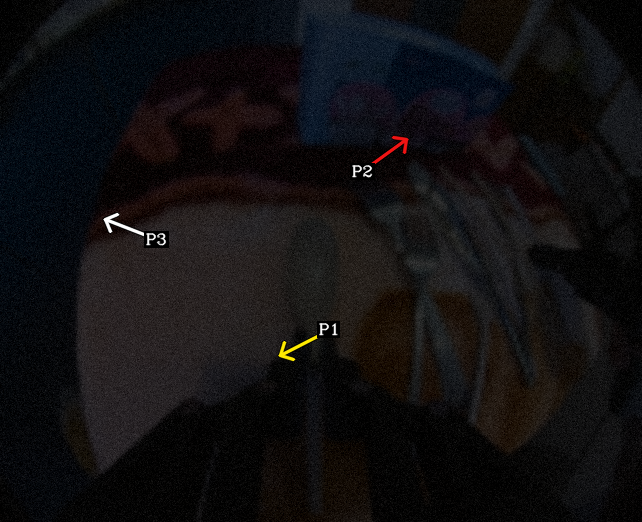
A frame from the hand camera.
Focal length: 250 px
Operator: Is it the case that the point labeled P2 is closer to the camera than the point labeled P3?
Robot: no
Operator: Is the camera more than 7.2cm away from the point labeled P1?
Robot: yes
